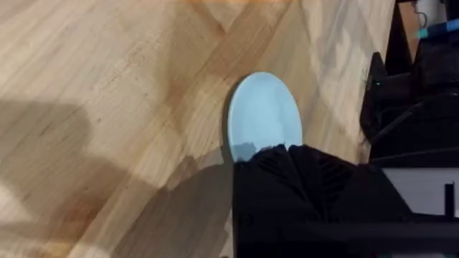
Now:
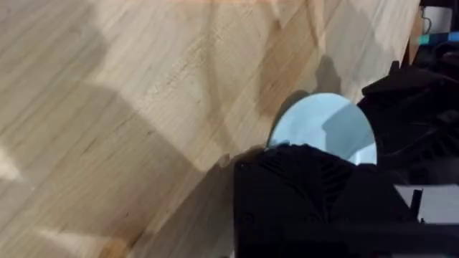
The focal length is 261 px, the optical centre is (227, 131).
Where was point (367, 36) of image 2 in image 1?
[332, 31]
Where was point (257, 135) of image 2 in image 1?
[215, 122]
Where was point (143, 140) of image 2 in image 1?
[95, 126]
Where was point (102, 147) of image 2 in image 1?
[56, 131]
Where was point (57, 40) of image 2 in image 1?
[10, 51]
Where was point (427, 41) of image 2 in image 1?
[426, 34]
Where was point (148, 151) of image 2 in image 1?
[101, 135]
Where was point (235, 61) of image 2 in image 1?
[179, 60]
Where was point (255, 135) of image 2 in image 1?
[213, 122]
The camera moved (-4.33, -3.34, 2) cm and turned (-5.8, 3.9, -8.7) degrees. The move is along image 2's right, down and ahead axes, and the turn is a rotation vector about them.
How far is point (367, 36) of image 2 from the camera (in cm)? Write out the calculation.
Same point in image 1: (332, 31)
Lens distortion: small
Without the rotation = (332, 31) rotated by (5.8, -3.9, 8.7) degrees = (332, 19)
Shift in x = 332 − 367 = -35 px
Pixels from centre = 332 − 227 = 105 px
Depth = (focal length × move right − pixels from centre × move ahead) ÷ shift = (261 × (-4.33) − 105 × 2) ÷ (-35) = (-1130.13 − 210) ÷ (-35) = -1340.13 ÷ (-35) = 38.3 cm
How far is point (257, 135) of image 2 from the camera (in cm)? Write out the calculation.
Same point in image 1: (215, 122)
Lens distortion: small
Without the rotation = (215, 122) rotated by (5.8, -3.9, 8.7) degrees = (201, 92)
Shift in x = 201 − 257 = -56 px
Pixels from centre = 201 − 227 = -26 px
Depth = (focal length × move right − pixels from centre × move ahead) ÷ shift = (261 × (-4.33) − (-26) × 2) ÷ (-56) = (-1130.13 − (-52)) ÷ (-56) = -1078.13 ÷ (-56) = 19.3 cm
